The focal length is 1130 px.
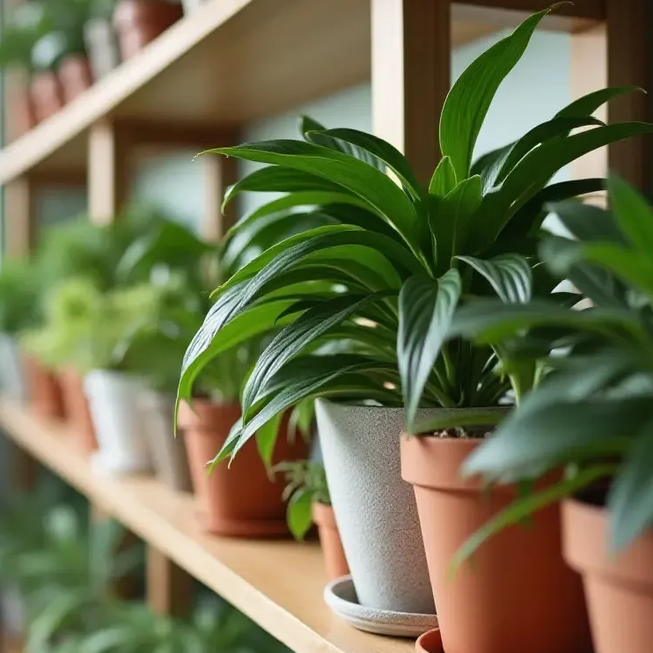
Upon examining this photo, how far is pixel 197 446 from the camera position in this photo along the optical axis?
1.32 m

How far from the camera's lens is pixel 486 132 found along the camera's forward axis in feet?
4.69

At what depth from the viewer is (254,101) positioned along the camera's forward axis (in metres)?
1.94

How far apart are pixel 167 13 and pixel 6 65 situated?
100 centimetres

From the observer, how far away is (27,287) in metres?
2.73

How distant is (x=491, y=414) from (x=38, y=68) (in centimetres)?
219

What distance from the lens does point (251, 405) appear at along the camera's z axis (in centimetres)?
79

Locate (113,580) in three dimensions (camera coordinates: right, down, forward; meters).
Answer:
(-0.46, 0.55, 2.42)

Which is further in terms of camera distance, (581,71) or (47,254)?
(47,254)

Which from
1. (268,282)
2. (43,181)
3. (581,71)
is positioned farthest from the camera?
(43,181)

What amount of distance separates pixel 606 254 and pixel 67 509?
243 centimetres

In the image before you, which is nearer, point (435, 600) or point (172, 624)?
point (435, 600)

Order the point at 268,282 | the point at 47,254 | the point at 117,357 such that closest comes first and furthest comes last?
the point at 268,282, the point at 117,357, the point at 47,254

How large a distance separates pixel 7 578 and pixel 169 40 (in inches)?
70.6

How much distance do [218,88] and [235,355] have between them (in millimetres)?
644

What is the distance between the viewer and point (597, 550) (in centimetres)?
55

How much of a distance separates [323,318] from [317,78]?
104 centimetres

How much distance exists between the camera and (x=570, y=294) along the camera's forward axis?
79 cm

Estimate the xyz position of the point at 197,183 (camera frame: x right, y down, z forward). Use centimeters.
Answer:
(-29, -33, 257)

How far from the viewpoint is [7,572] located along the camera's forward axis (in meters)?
2.70

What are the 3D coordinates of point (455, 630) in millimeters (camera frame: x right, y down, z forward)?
(83, 197, 732)

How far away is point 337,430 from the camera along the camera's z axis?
85cm

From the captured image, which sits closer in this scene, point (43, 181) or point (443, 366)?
point (443, 366)
